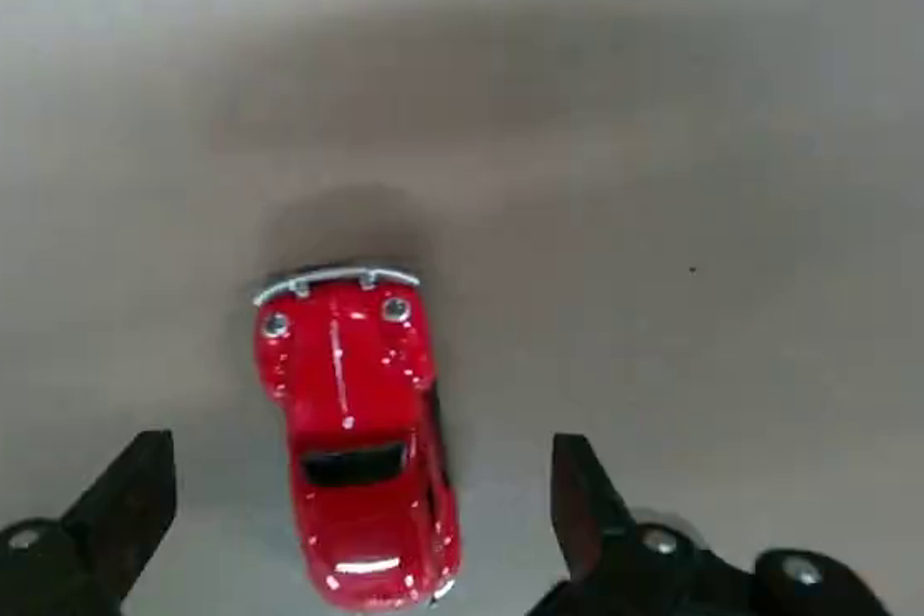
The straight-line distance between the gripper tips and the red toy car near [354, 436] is 0.4 cm.
